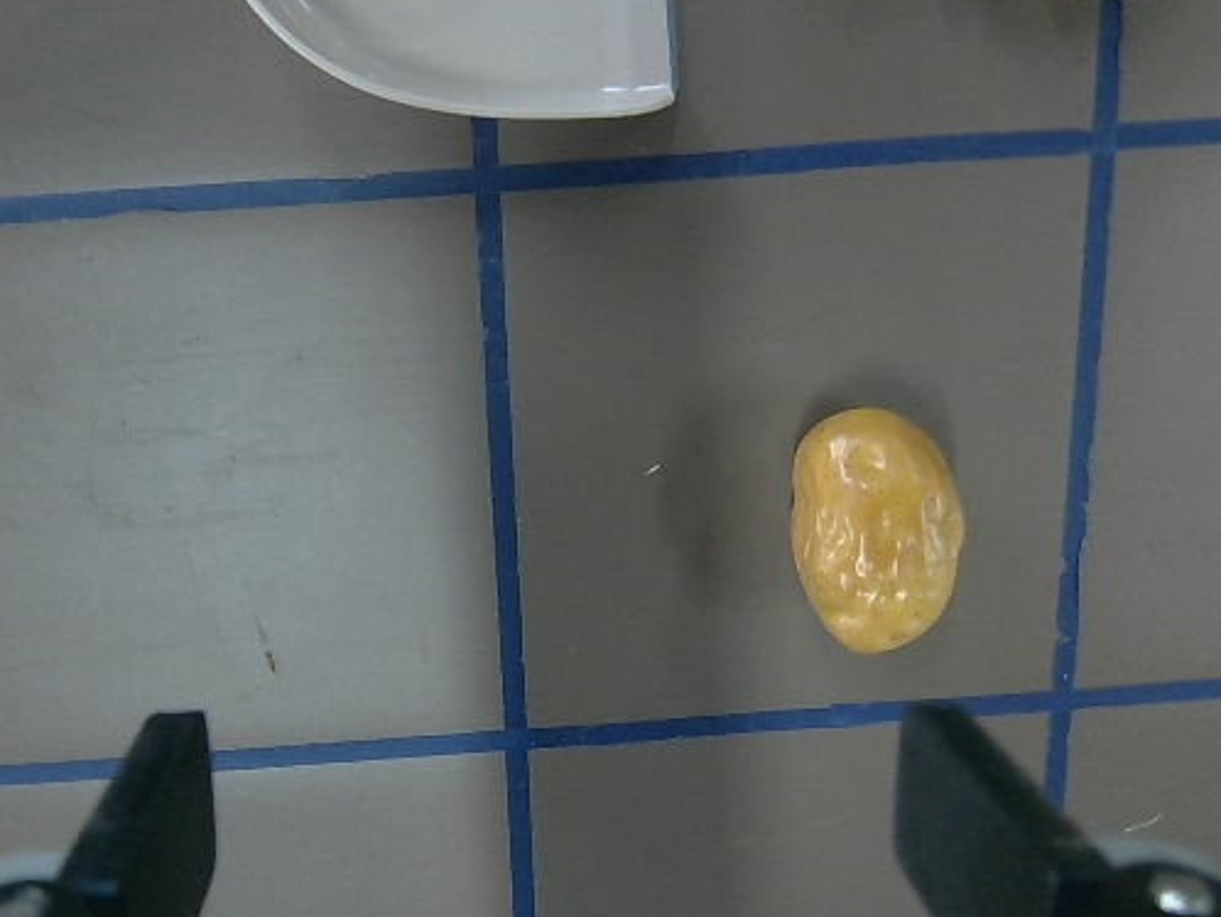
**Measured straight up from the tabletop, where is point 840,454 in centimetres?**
about 3.2cm

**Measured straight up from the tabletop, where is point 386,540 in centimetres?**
about 0.0cm

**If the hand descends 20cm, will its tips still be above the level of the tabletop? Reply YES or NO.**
YES

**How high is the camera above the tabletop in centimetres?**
about 45.0cm

